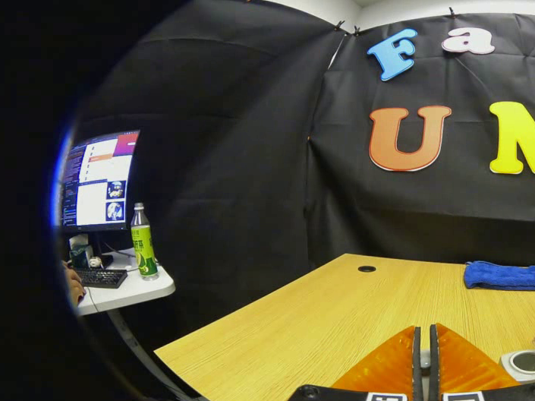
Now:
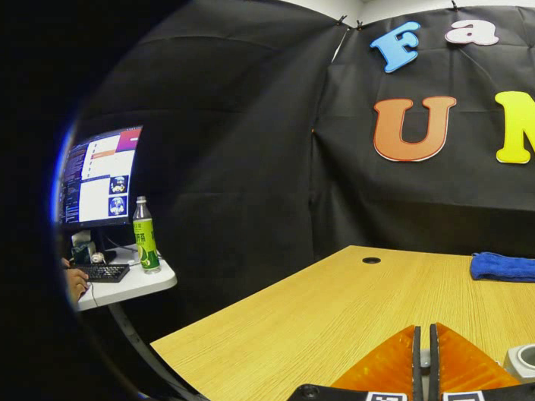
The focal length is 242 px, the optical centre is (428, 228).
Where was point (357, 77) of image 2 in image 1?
[353, 85]
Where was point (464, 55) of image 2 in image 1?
[459, 64]
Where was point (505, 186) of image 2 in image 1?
[497, 196]
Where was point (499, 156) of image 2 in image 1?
[493, 167]
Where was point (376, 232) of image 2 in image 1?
[370, 240]
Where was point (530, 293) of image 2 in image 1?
[522, 301]
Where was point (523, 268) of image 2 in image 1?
[515, 276]
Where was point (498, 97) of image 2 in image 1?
[492, 107]
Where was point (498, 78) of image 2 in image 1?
[493, 88]
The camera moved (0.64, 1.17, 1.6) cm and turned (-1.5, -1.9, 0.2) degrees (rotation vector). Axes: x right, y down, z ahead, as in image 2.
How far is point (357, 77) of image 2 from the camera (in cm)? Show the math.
Same point in image 1: (353, 85)
Lens distortion: too large to triangulate
Estimated depth: about 82.8 cm
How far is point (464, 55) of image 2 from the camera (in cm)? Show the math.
Same point in image 1: (459, 64)
Lens distortion: too large to triangulate
Estimated depth: about 74.5 cm
